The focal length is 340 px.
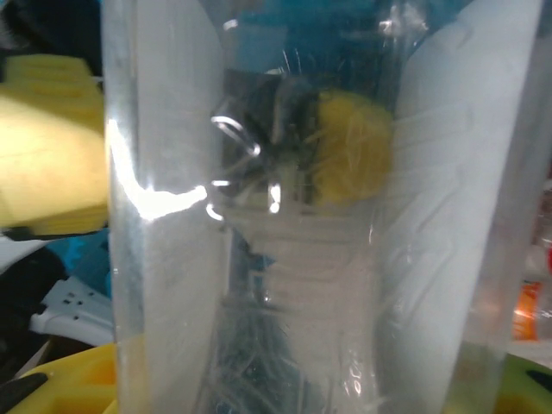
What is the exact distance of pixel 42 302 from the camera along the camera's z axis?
39.9 centimetres

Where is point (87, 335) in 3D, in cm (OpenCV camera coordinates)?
(-23.7, 15.7, 41.8)

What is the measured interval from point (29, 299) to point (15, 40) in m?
0.325

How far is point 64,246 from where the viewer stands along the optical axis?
663mm

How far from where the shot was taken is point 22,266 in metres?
0.403

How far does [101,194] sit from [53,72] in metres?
0.043

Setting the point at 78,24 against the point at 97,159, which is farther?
the point at 78,24

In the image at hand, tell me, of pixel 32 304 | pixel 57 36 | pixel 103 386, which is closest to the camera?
pixel 103 386

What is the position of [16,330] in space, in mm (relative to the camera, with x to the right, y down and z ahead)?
(-306, 141, 392)

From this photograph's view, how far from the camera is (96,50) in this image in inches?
7.37

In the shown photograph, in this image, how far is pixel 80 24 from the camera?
179mm

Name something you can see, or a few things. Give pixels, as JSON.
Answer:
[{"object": "bottle", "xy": [294, 259]}]

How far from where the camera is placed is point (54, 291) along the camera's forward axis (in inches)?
16.34

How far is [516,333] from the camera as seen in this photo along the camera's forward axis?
311 millimetres

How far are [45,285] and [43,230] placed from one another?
16.22 inches

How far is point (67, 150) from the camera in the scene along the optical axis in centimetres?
7.0

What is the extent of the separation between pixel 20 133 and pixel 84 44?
5.70 inches

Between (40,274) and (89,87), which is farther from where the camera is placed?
(40,274)
